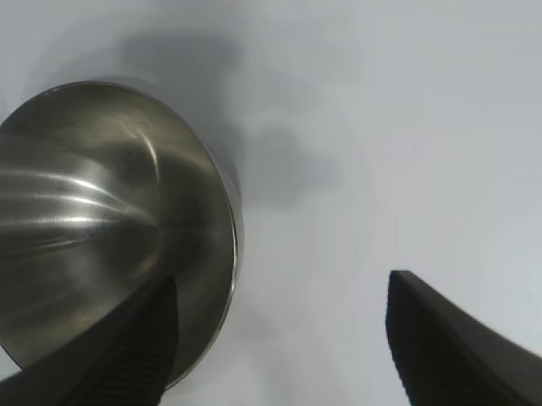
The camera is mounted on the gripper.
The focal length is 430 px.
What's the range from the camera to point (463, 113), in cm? Approximately 31.1 cm.
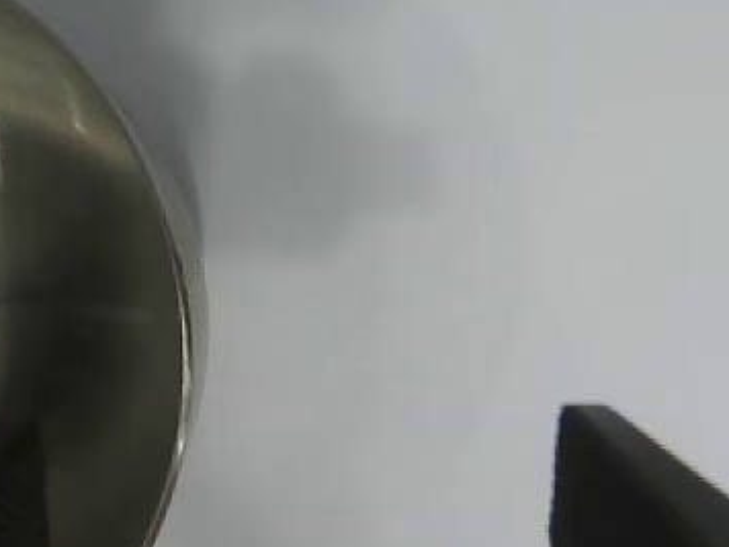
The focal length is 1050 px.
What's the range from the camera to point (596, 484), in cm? Approximately 10.9 cm.
